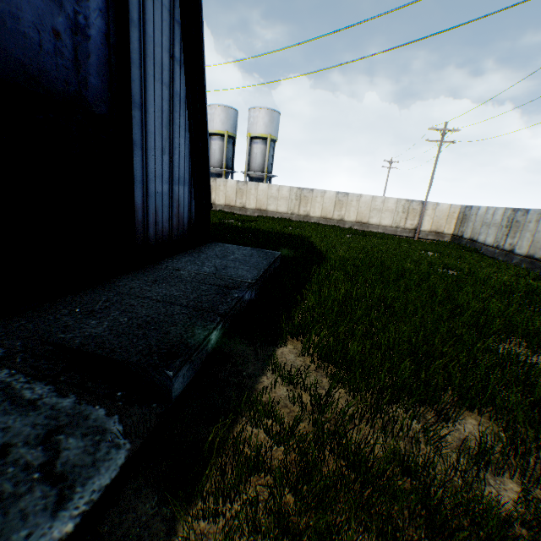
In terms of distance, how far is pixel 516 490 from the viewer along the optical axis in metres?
3.21

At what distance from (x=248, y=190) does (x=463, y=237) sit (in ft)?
71.2

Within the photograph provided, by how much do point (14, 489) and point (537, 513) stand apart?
4936 mm

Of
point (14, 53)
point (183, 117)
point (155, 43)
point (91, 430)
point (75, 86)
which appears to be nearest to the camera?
point (91, 430)

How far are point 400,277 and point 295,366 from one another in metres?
8.14

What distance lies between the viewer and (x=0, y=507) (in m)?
2.25

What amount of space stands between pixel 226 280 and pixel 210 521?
5.12 metres

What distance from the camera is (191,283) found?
667 centimetres

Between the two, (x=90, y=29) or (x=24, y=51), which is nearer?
(x=24, y=51)

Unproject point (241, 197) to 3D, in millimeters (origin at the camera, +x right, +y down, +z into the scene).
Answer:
(-3300, -8274, 30609)

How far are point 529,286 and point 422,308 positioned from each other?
7273mm

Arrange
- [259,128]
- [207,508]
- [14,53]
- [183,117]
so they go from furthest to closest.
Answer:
[259,128]
[183,117]
[14,53]
[207,508]

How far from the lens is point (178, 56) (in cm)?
805

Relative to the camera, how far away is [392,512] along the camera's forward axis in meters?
2.58

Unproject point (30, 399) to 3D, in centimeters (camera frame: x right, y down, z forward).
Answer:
(-276, 148, 311)

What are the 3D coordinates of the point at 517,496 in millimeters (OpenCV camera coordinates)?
(2755, 2519, 3014)

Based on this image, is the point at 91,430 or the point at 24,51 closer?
the point at 91,430

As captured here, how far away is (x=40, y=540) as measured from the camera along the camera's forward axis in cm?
216

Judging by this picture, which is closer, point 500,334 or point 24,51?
point 24,51

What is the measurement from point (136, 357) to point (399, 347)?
482 centimetres

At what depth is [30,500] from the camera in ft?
7.70

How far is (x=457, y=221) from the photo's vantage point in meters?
26.3

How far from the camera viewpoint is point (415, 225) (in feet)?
90.5
